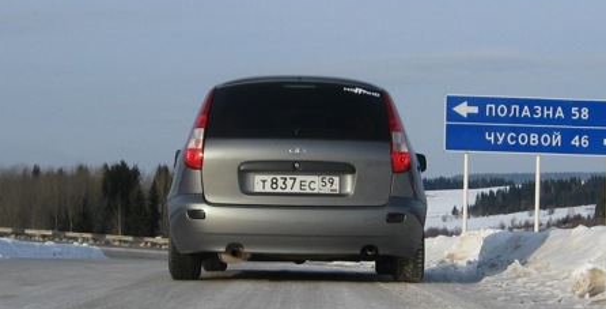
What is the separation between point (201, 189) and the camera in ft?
32.7

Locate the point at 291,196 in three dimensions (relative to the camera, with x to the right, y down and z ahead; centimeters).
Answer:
(-10, 36, 989)

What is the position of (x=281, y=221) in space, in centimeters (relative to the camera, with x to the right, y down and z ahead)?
(-18, 57, 980)

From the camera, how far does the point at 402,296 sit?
926 cm

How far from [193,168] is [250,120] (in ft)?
2.30

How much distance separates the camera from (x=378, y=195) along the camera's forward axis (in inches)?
392

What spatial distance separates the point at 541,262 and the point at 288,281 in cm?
362

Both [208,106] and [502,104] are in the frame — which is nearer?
[208,106]

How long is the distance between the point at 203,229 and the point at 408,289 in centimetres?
187

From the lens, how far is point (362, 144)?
395 inches

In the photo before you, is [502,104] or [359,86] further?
[502,104]

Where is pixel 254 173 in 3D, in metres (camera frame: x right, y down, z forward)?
(-0.42, 0.16, 9.95)

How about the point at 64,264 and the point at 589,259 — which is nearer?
the point at 589,259

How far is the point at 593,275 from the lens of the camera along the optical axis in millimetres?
9457

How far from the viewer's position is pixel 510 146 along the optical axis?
23176mm

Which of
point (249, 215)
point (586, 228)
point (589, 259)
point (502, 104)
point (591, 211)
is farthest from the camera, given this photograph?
point (591, 211)

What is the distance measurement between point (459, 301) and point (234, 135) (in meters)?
2.58

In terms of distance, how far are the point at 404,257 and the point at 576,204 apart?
2229 inches

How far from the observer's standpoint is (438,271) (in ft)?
46.8

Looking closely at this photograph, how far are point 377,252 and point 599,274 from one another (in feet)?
6.19

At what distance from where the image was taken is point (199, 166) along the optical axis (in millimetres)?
10031

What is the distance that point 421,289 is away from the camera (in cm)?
1023

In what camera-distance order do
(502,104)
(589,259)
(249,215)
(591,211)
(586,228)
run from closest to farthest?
1. (249,215)
2. (589,259)
3. (586,228)
4. (502,104)
5. (591,211)
